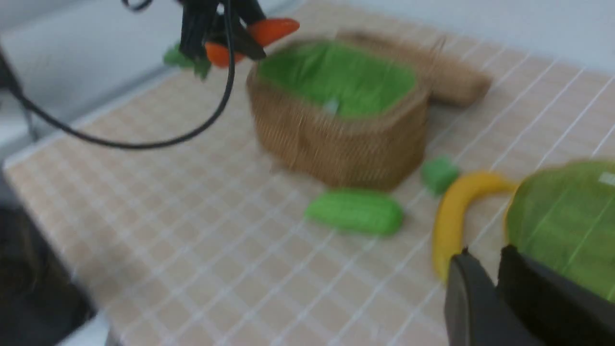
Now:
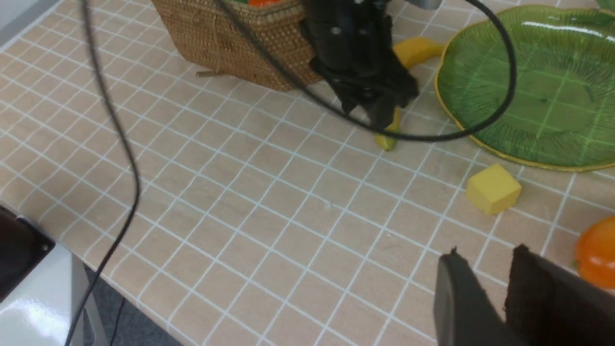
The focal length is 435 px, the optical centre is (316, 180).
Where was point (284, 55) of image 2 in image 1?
[357, 166]
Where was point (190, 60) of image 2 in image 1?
[266, 151]
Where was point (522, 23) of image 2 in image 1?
[597, 181]
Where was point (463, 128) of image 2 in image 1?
hidden
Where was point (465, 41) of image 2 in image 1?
[537, 187]
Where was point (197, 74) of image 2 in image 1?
[270, 164]
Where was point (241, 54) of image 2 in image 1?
[317, 157]
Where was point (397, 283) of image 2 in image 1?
out of view
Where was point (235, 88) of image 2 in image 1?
[302, 184]
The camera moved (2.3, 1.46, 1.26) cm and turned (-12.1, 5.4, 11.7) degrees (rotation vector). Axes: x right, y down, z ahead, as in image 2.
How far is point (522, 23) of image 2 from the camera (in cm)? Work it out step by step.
Match in image 1: (597, 181)
Lens distortion: small
With the camera's turn undone = (597, 181) rotated by (12.1, -5.4, -11.7) degrees = (536, 38)
Parallax in y = 38 - 23 = 15 px
Pixels from centre = 38 - 180 = -142 px
Depth = (focal length · move down - pixels from centre · move ahead) / parallax = (435 · 1.46 - (-142) · 1.26) / 15 = (635.1 - (-178.92)) / 15 = 814.02 / 15 = 54.3 cm
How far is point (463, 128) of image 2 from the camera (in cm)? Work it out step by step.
Match in image 1: hidden, so can't triangulate
Depth by eye ≈ 48.9 cm
